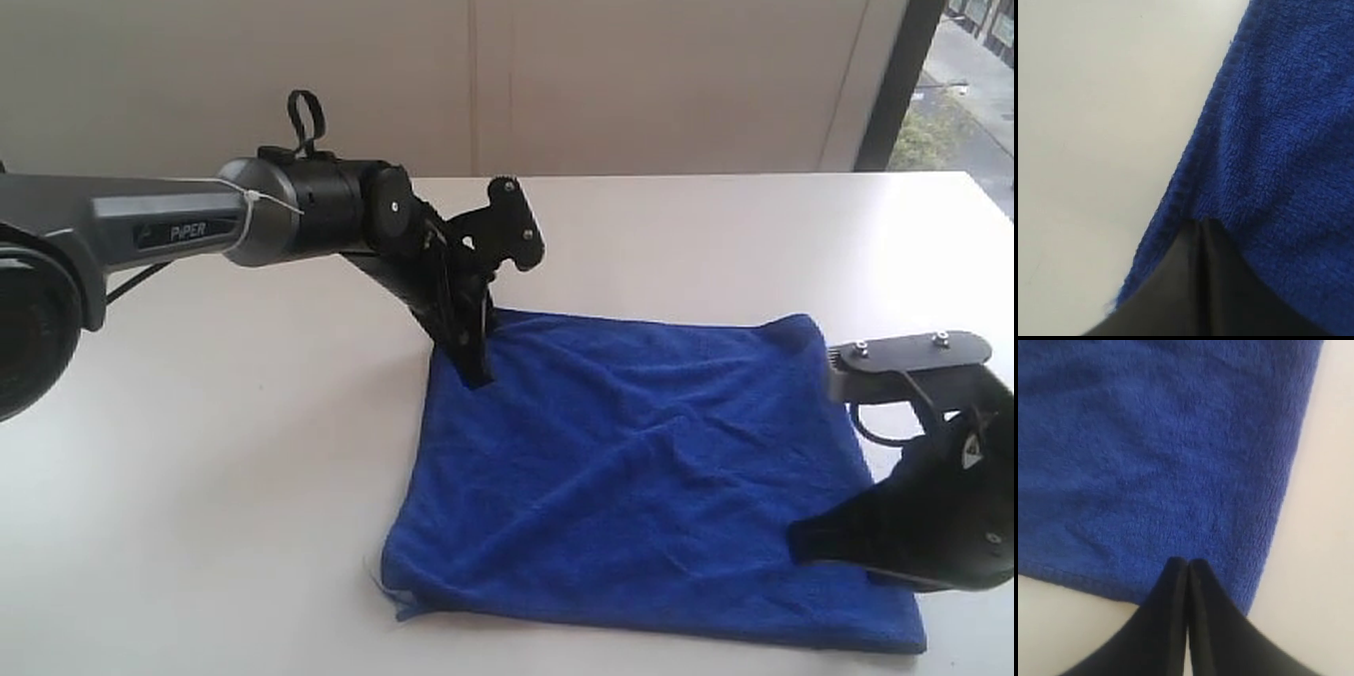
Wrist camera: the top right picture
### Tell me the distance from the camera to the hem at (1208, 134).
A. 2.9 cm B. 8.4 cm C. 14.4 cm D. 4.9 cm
C. 14.4 cm

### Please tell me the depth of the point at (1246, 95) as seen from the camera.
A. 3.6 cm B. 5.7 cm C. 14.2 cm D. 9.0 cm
C. 14.2 cm

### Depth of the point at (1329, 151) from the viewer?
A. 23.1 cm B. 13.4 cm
B. 13.4 cm

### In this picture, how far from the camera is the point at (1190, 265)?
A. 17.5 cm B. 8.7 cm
B. 8.7 cm

